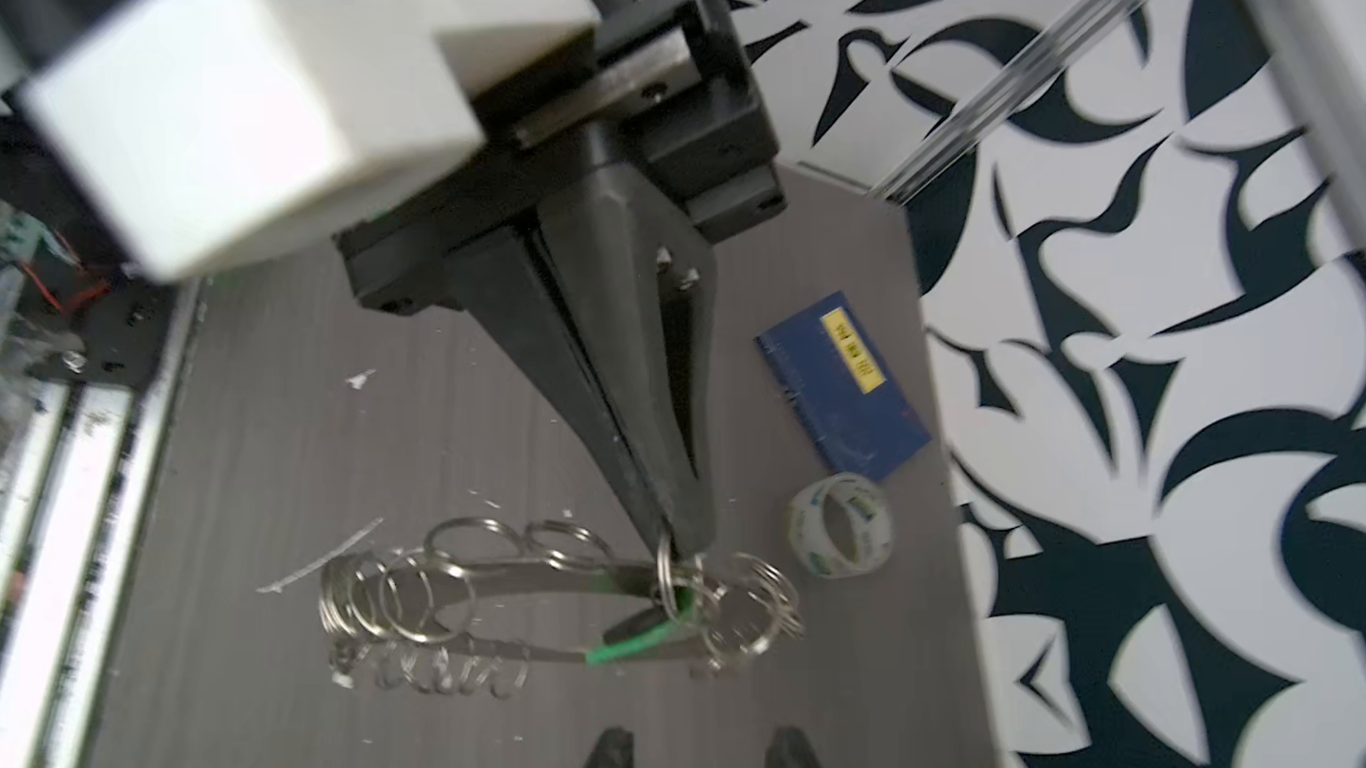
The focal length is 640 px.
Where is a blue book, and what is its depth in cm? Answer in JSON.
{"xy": [857, 416], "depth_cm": 67.0}
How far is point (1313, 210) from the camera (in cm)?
50.0
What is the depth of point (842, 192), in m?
0.811
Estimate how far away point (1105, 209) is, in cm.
64.8
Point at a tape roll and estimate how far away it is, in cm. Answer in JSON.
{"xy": [820, 529], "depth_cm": 56.6}
